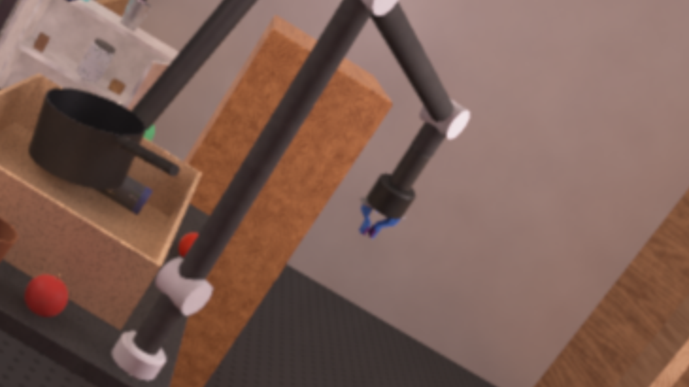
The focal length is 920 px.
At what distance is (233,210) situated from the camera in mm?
1213

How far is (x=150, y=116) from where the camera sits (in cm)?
194.0

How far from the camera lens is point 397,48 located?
50.15 inches

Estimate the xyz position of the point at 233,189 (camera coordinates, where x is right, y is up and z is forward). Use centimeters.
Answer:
(-14.9, 0.5, 121.0)

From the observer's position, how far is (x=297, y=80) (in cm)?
117.7

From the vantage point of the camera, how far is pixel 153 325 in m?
1.254

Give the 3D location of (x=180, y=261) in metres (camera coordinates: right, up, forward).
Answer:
(-0.229, -0.094, 1.260)

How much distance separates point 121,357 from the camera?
1.254 metres

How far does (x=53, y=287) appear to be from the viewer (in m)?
1.226

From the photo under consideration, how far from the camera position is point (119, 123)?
5.830 feet

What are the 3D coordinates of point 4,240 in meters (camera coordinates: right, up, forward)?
(-0.472, -0.066, 1.231)

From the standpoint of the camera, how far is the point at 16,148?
68.13 inches
